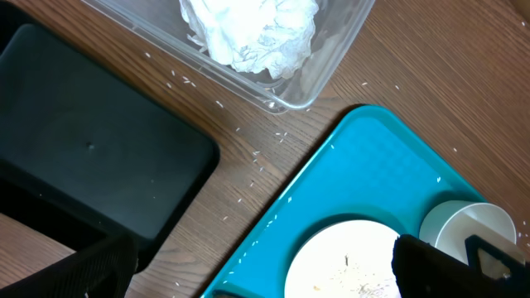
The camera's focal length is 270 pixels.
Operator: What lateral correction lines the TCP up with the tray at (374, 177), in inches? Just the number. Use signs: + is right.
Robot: 5.9
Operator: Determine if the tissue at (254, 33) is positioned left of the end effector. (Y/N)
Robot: Y
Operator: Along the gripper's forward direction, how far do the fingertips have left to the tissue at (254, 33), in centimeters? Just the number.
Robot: 25.3
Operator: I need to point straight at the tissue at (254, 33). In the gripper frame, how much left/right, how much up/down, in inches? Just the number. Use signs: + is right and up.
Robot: [-0.5, 2.2]
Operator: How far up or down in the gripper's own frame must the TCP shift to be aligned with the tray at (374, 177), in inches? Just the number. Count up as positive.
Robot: -4.9
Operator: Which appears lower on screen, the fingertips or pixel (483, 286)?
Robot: pixel (483, 286)
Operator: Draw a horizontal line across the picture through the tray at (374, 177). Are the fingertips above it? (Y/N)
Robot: N
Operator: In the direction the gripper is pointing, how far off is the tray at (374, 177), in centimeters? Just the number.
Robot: 24.3
